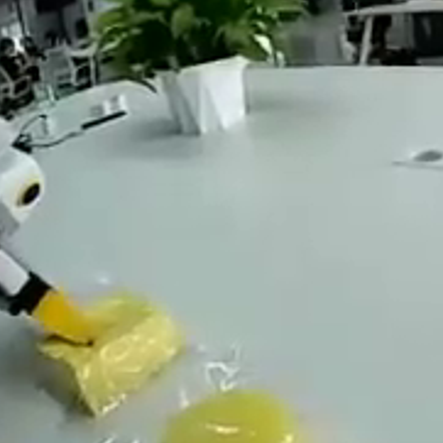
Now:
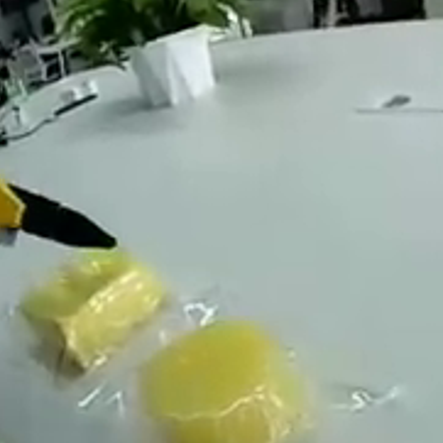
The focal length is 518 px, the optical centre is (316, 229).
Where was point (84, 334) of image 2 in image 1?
[98, 379]
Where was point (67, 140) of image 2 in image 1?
[93, 159]
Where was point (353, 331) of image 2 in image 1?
[373, 407]
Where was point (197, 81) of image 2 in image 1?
[228, 113]
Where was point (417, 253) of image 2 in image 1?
[441, 327]
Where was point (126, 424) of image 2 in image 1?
out of view
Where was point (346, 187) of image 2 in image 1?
[374, 246]
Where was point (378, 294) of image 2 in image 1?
[400, 369]
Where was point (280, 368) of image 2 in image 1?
out of view
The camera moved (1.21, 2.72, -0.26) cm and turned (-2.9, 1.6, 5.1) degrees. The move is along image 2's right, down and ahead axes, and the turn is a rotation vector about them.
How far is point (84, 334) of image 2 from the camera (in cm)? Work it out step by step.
Same point in image 1: (98, 379)
Lens distortion: too large to triangulate
Estimated depth ≈ 32.0 cm
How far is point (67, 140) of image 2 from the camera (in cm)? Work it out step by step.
Same point in image 1: (93, 159)
Lens distortion: too large to triangulate
Estimated depth ≈ 91.5 cm
